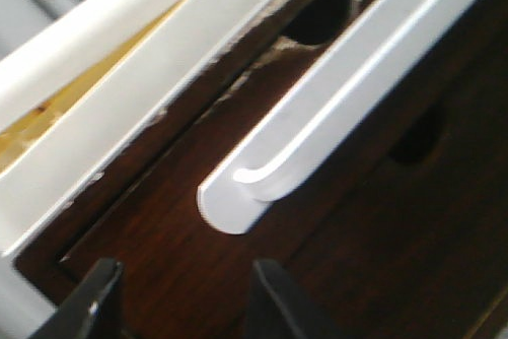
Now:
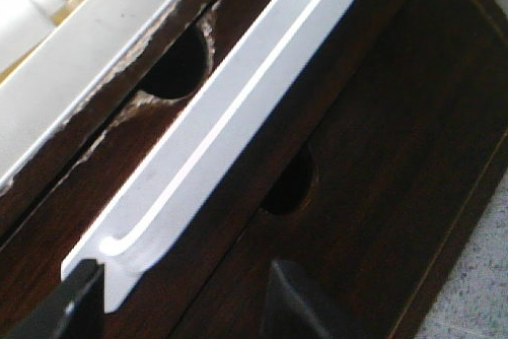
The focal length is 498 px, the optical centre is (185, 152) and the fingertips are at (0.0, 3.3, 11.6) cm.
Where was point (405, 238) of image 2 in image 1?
out of view
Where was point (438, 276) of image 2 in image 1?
out of view
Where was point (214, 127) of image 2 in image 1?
[355, 73]
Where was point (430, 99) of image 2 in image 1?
out of view
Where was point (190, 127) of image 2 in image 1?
[329, 73]
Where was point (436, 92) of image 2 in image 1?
out of view
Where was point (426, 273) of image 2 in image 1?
out of view
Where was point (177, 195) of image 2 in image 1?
[314, 134]
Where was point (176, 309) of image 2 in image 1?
[297, 239]
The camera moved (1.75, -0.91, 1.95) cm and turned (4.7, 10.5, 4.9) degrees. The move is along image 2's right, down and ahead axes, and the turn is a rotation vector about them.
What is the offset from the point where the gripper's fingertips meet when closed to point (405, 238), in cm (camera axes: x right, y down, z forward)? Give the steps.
Same point in image 1: out of view, so can't triangulate
Depth ≈ 26.7 cm
Right of the camera = (x - centre x) * depth / focal length = (405 - 185) * 26.7 / 498 = 11.8 cm
Down from the camera = (y - centre y) * depth / focal length = (238 - 152) * 26.7 / 498 = 4.6 cm
From the fingertips = (right, down, depth) - fingertips = (11.8, 4.6, 26.7) - (0.0, 3.3, 11.6) = (11.8, 1.3, 15.1) cm
Between the fingers? no
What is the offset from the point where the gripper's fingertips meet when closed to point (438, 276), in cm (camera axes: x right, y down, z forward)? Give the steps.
Same point in image 1: out of view, so can't triangulate
Depth ≈ 27.4 cm
Right of the camera = (x - centre x) * depth / focal length = (438 - 185) * 27.4 / 498 = 13.9 cm
Down from the camera = (y - centre y) * depth / focal length = (276 - 152) * 27.4 / 498 = 6.8 cm
From the fingertips = (right, down, depth) - fingertips = (13.9, 6.8, 27.4) - (0.0, 3.3, 11.6) = (13.9, 3.5, 15.8) cm
Between the fingers? no
